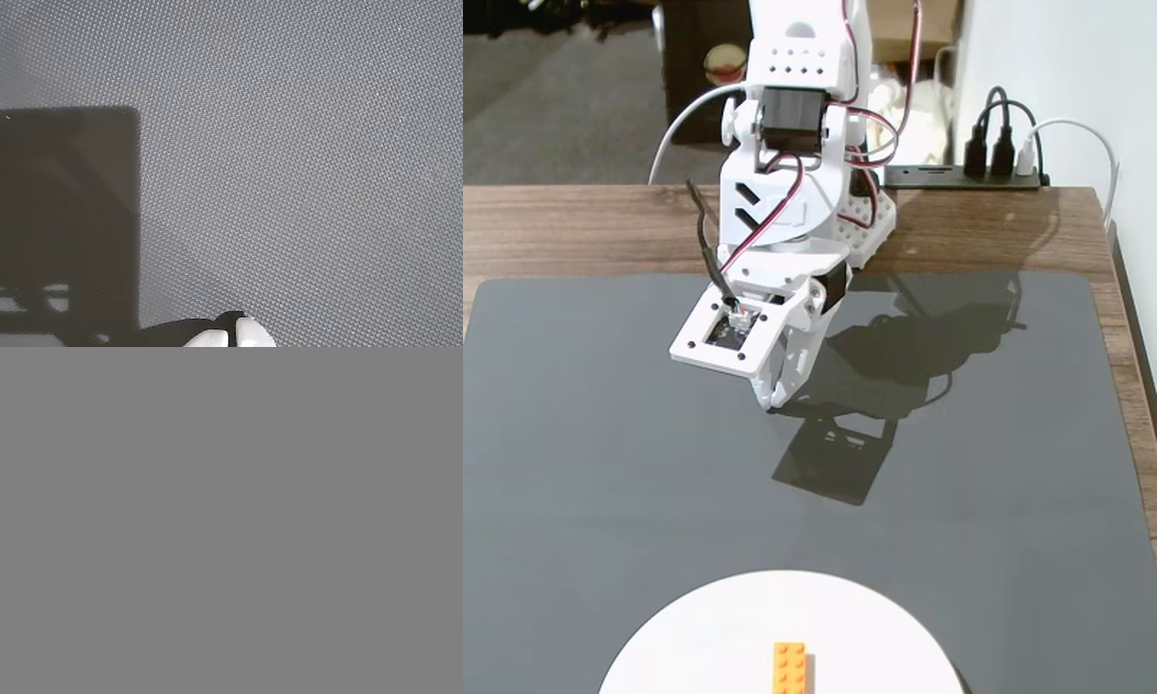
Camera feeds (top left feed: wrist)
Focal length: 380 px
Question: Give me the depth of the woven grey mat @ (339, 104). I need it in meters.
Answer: 0.101 m

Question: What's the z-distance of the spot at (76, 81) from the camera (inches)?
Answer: 3.9 in

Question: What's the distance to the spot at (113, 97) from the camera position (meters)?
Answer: 0.099 m

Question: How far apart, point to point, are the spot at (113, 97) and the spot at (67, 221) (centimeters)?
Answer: 3.5 cm

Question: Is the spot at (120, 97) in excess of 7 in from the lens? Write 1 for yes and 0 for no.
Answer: 0

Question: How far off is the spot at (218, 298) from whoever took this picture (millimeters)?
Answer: 97 mm

